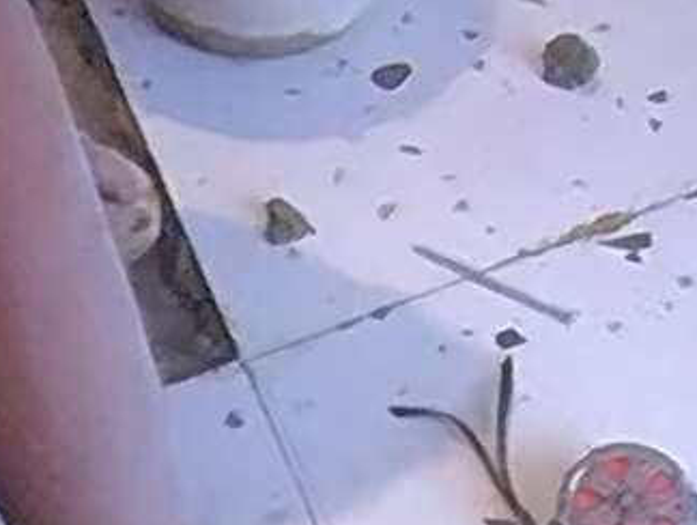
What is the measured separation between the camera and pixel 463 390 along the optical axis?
2.174 ft

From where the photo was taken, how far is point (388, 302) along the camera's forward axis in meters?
0.70

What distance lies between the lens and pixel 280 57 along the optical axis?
80.3cm

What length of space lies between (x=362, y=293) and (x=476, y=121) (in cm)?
15.0

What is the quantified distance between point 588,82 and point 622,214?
112 millimetres

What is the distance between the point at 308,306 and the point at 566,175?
175mm

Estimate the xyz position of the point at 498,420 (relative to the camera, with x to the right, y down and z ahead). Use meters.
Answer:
(0.076, 0.081, 0.648)

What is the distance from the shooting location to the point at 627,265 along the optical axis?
70.5 cm

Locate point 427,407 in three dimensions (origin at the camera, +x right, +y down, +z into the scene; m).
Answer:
(0.041, 0.075, 0.658)

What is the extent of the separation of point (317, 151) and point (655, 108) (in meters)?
0.21

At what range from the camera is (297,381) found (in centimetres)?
67.6

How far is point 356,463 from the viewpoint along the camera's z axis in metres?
0.65

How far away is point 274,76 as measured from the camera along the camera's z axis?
0.81m

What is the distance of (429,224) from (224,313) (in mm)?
127

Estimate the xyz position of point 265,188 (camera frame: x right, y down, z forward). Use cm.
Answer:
(-4.7, -4.3, 75.1)

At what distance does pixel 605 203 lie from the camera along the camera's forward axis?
0.73m

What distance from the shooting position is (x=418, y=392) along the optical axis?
2.177ft
